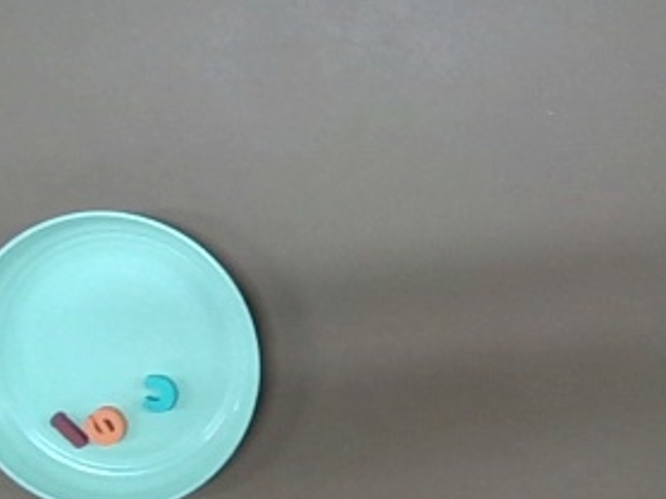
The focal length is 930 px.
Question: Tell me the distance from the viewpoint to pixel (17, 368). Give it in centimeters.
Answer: I'd estimate 62.4cm.

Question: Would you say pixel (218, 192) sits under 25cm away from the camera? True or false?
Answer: False.

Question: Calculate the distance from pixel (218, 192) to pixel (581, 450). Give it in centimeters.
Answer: Somewhere around 29.3cm.

